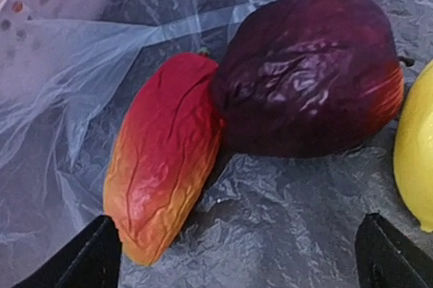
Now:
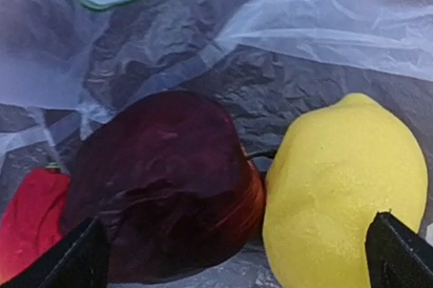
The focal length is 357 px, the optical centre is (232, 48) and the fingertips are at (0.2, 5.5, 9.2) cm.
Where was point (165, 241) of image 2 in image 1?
[317, 99]
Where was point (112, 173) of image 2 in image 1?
[282, 32]
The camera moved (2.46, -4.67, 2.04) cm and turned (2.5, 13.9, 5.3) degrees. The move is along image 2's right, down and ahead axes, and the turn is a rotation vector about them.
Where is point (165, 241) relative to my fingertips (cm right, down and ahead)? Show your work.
Match in image 1: (317, 99)
Lens distortion: too large to triangulate
Estimated depth ≈ 10.6 cm
Right of the camera ≈ -2.2 cm
Down from the camera ≈ 6.4 cm
From the fingertips = (right, down, depth) - fingertips = (-2.2, 6.4, 10.6) - (0.2, 5.5, 9.2) = (-2.4, 0.9, 1.4) cm
Is that point where the fingertips would close? maybe
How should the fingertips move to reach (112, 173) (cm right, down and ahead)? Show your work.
Match in image 1: (282, 32)
Lens distortion: too large to triangulate
Estimated depth ≈ 11.4 cm
Right of the camera ≈ -4.1 cm
Down from the camera ≈ 4.4 cm
From the fingertips = (right, down, depth) - fingertips = (-4.1, 4.4, 11.4) - (0.2, 5.5, 9.2) = (-4.3, -1.1, 2.2) cm
Is that point where the fingertips would close? no
